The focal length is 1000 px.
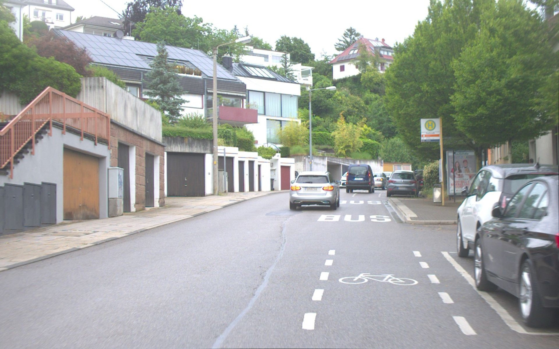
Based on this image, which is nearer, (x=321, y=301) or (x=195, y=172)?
(x=321, y=301)

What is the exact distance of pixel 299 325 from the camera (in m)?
9.42

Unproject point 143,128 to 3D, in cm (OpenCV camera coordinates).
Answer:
(-480, -153, 3572)

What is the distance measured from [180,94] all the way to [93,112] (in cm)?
4846

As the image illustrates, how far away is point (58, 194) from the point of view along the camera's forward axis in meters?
25.6

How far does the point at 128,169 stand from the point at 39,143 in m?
7.66

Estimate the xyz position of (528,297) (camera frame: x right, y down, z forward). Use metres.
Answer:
(2.40, 1.20, 9.53)

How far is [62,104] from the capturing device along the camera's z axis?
2602 centimetres

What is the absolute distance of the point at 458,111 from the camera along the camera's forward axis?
37073mm

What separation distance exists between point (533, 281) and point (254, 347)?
293 cm

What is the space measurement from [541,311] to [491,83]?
22.6 m

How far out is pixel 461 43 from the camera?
37333 millimetres

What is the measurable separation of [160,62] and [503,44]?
163 ft

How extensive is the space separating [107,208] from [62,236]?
8.79 metres

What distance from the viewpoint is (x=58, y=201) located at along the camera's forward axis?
25.5m

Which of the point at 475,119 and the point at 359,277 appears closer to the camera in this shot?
the point at 359,277

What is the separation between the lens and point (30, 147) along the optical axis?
23.6 m

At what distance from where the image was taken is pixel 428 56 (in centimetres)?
3774

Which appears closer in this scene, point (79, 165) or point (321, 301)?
point (321, 301)

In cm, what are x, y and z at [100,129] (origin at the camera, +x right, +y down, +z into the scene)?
(-529, -123, 2985)

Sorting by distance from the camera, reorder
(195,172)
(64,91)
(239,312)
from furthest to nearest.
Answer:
(195,172) → (64,91) → (239,312)

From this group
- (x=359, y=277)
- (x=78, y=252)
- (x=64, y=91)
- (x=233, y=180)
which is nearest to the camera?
(x=359, y=277)

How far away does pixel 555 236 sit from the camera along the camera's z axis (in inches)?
349
